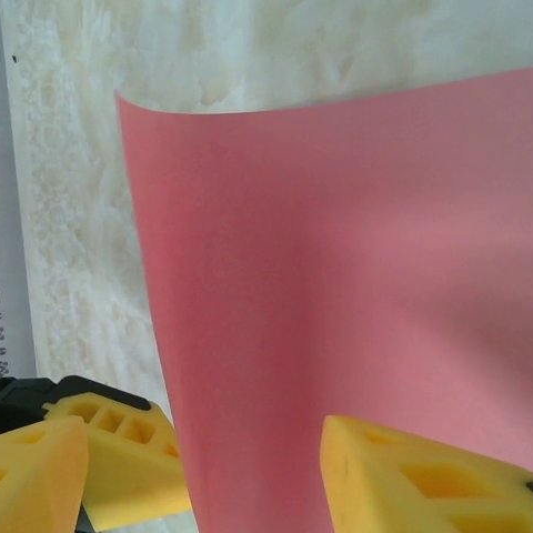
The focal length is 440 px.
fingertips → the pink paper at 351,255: 7 cm
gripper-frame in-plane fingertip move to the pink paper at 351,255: 4 cm to the right; 2 cm up
